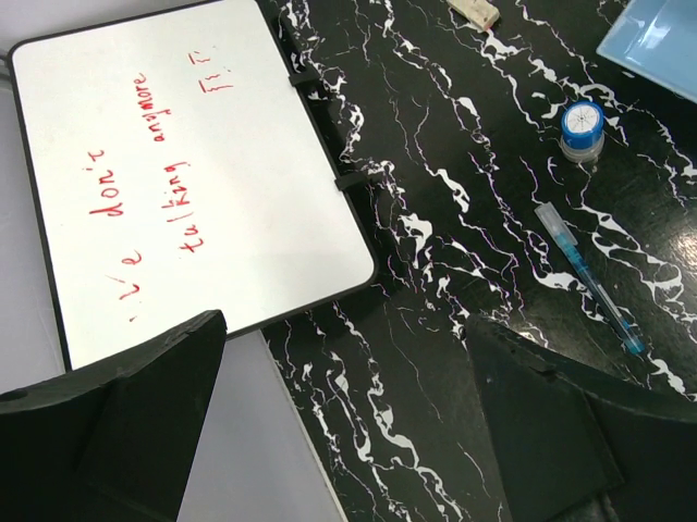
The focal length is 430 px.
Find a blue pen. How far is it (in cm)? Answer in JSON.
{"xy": [562, 236], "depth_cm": 36.4}
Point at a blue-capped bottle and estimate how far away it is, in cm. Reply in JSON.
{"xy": [582, 141], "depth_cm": 31.8}
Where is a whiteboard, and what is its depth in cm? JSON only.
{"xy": [190, 200], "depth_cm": 43.3}
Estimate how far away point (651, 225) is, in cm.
33.8
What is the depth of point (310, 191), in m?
0.444
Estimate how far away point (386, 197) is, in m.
0.457
